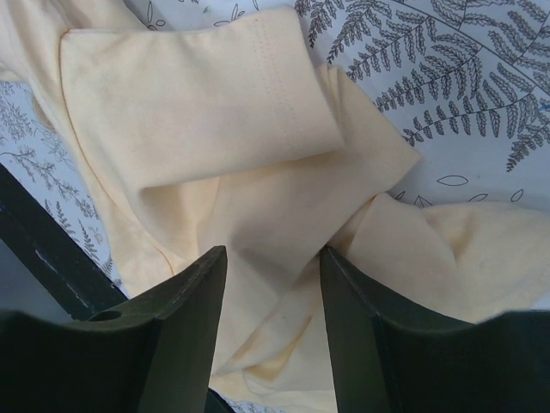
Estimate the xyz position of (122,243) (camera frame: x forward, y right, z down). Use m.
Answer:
(0.215, -0.098, 0.021)

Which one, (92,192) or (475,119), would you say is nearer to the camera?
(475,119)

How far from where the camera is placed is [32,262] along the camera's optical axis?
0.400 m

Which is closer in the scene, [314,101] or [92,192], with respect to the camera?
[314,101]

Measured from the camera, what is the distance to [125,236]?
0.692 ft

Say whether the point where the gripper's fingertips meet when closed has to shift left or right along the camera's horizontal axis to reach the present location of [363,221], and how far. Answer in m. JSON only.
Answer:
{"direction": "right", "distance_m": 0.040}

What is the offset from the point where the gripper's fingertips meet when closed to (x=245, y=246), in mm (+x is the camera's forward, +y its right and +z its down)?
(12, -13, -2)

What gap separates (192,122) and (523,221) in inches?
5.66

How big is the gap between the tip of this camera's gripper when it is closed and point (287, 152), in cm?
4.4

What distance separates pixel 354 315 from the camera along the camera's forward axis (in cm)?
8.5

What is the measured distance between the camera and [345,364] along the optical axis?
9.6cm

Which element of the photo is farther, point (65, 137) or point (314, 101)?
point (65, 137)

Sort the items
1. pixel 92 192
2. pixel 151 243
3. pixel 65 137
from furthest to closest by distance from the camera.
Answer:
pixel 151 243 → pixel 92 192 → pixel 65 137

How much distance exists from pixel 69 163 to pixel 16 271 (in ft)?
0.814

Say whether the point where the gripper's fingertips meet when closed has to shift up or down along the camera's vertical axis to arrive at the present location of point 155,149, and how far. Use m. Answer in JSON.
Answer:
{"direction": "up", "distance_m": 0.045}

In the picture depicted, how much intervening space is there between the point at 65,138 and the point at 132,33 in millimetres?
61

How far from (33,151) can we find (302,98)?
28.3cm

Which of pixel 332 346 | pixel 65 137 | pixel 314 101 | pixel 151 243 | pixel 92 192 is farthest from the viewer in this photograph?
pixel 151 243

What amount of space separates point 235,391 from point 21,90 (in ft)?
0.998

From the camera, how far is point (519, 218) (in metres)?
0.136

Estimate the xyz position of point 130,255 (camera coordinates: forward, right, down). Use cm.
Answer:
(22.4, -9.7, 3.0)

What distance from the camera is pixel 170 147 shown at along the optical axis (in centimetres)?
14.6

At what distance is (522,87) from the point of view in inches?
5.13

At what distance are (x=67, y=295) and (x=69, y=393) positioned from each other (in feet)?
1.364

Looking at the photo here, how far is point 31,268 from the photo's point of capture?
1.338 feet

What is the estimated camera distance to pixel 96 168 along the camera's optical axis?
0.172m

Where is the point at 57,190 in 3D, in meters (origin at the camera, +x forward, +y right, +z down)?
(0.312, -0.204, -0.018)
